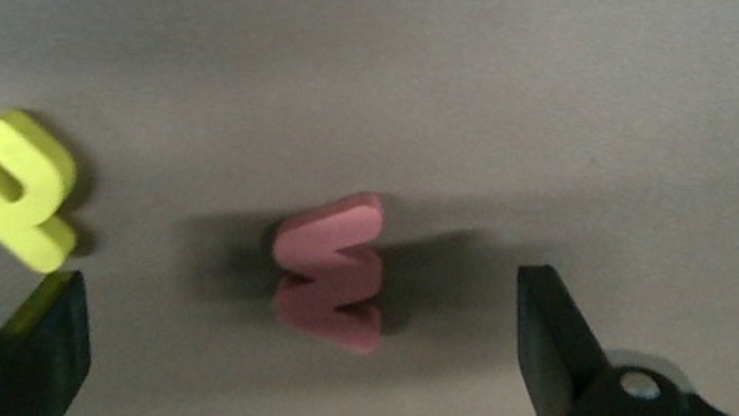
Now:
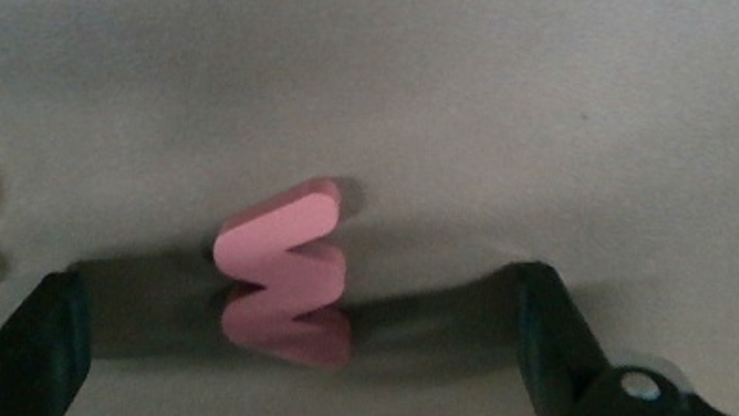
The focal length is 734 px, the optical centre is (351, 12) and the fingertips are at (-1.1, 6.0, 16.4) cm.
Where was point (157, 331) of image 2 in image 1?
[219, 305]
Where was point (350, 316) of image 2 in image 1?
[382, 308]
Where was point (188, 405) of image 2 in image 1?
[238, 373]
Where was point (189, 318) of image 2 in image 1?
[247, 297]
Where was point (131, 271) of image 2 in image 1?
[202, 253]
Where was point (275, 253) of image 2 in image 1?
[324, 252]
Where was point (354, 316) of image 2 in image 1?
[386, 306]
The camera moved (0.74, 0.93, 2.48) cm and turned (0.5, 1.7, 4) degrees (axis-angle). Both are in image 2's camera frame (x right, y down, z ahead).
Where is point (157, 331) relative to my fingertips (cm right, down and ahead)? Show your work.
In image 1: (219, 305)
Lens distortion: small
With the camera's turn undone = (219, 305) rotated by (-0.5, -1.7, -4) degrees = (217, 323)
Shift in x = 217 − 157 = 60 px
Pixels from centre = 217 − 351 = -134 px
Depth = (focal length × move right − pixels from centre × move ahead) / shift = (734 × 0.74 − (-134) × 2.48) / 60 = (543.16 − (-332.32)) / 60 = 875.48 / 60 = 14.6 cm
Right of the camera = (x − centre x) × depth / focal length = (157 − 351) × 14.6 / 734 = -3.9 cm
Down from the camera = (y − centre y) × depth / focal length = (331 − 12) × 14.6 / 734 = 6.3 cm
From the fingertips = (right, down, depth) − fingertips = (-3.9, 6.3, 14.6) − (-1.1, 6.0, 16.4) = (-2.8, 0.3, -1.8) cm
Is that point where the fingertips would close? maybe
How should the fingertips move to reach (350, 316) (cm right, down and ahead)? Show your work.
In image 1: (382, 308)
Lens distortion: small
With the camera's turn undone = (382, 308) rotated by (-0.5, -1.7, -4) degrees = (381, 313)
Shift in x = 381 − 350 = 31 px
Pixels from centre = 381 − 351 = 30 px
Depth = (focal length × move right − pixels from centre × move ahead) / shift = (734 × 0.74 − 30 × 2.48) / 31 = (543.16 − 74.4) / 31 = 468.76 / 31 = 15.1 cm
Right of the camera = (x − centre x) × depth / focal length = (350 − 351) × 15.1 / 734 = 0.0 cm
Down from the camera = (y − centre y) × depth / focal length = (316 − 12) × 15.1 / 734 = 6.3 cm
From the fingertips = (right, down, depth) − fingertips = (0.0, 6.3, 15.1) − (-1.1, 6.0, 16.4) = (1.1, 0.3, -1.3) cm
Is that point where the fingertips would close? yes
